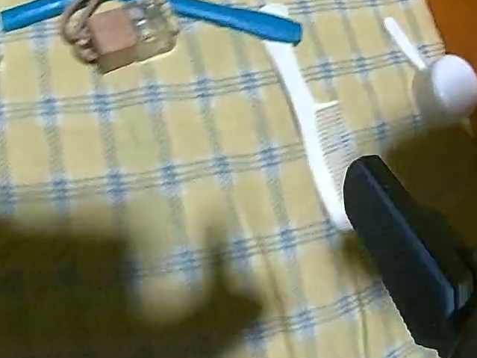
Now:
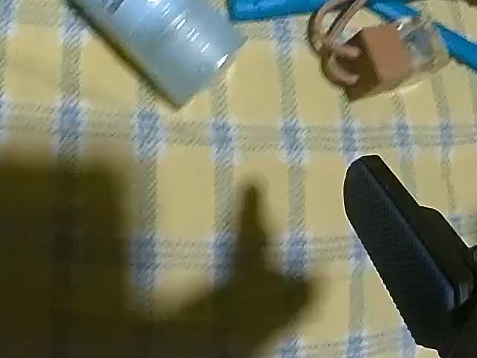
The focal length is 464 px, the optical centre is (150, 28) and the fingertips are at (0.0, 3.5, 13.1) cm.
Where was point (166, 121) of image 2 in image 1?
out of view
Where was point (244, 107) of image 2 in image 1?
[12, 90]
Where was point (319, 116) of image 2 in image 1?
[72, 88]
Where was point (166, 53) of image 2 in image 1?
out of view
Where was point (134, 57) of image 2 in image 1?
out of view
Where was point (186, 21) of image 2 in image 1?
out of view
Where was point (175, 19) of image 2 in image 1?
out of view
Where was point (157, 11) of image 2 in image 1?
out of view
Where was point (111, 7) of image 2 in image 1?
out of view
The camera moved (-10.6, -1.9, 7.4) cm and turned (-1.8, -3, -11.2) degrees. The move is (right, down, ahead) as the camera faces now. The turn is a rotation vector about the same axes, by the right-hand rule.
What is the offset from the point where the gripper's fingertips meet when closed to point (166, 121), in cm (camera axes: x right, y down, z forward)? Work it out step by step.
In image 1: out of view, so can't triangulate
Estimated depth ≈ 17.2 cm
Right of the camera = (x − centre x) × depth ÷ focal length = (166 − 150) × 17.2 ÷ 464 = 0.6 cm
Down from the camera = (y − centre y) × depth ÷ focal length = (121 − 28) × 17.2 ÷ 464 = 3.4 cm
From the fingertips = (right, down, depth) − fingertips = (0.6, 3.4, 17.2) − (0.0, 3.5, 13.1) = (0.6, -0.1, 4.1) cm
Is that point where the fingertips would close? no
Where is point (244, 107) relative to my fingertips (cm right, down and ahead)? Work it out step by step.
In image 1: (12, 90)
Lens distortion: small
Corrected for the turn = (12, 90) rotated by (1.8, 3, 11.2) degrees = (30, 49)
Disparity in x = 30 − 244 = -214 px
Pixels from centre = 30 − 150 = -120 px
Depth = (focal length × move right − pixels from centre × move ahead) ÷ disparity = (464 × (-10.6) − (-120) × 7.4) ÷ (-214) = (-4918.4 − (-888)) ÷ (-214) = -4030.4 ÷ (-214) = 18.8 cm
Right of the camera = (x − centre x) × depth ÷ focal length = (244 − 150) × 18.8 ÷ 464 = 3.8 cm
Down from the camera = (y − centre y) × depth ÷ focal length = (107 − 28) × 18.8 ÷ 464 = 3.2 cm
From the fingertips = (right, down, depth) − fingertips = (3.8, 3.2, 18.8) − (0.0, 3.5, 13.1) = (3.8, -0.3, 5.7) cm
Is that point where the fingertips would close? no
